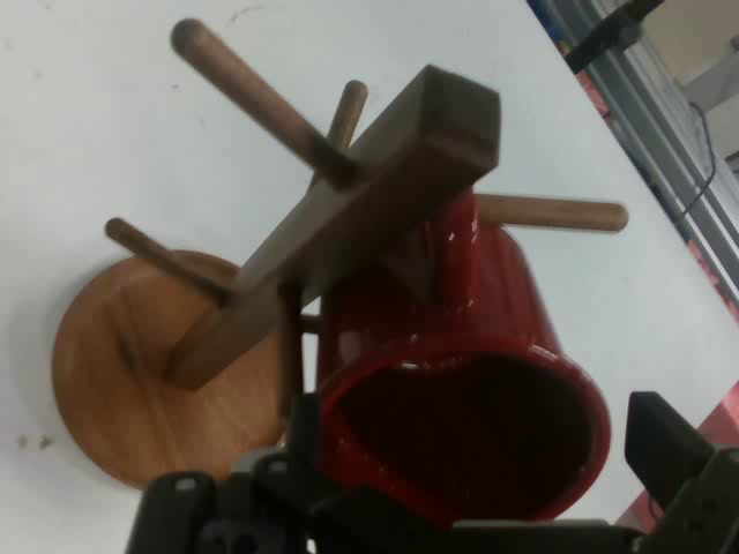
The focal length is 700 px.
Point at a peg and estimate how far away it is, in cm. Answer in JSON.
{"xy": [554, 215], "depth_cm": 20.8}
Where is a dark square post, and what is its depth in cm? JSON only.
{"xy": [345, 219], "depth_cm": 20.9}
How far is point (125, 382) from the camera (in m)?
0.412
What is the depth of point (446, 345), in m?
0.200
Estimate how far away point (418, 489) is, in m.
0.270
